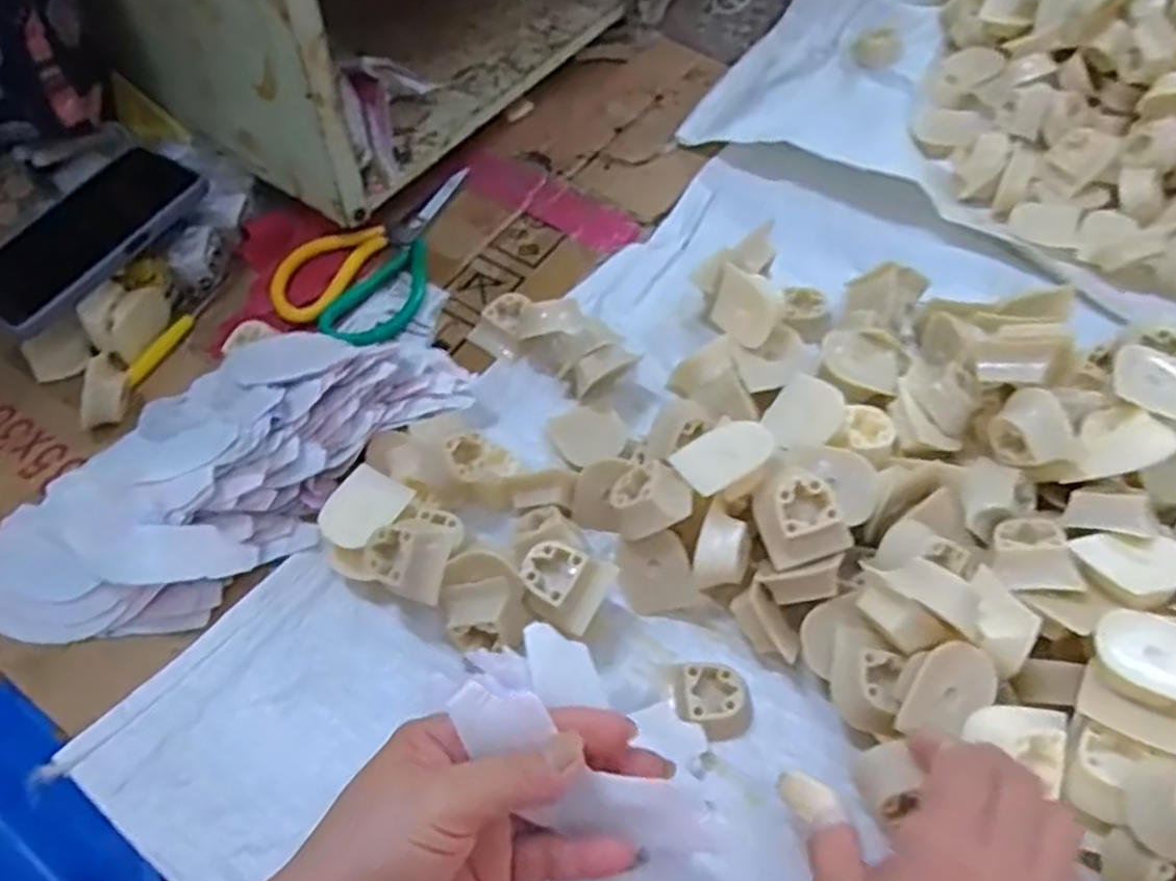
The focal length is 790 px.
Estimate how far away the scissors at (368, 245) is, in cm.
59.1
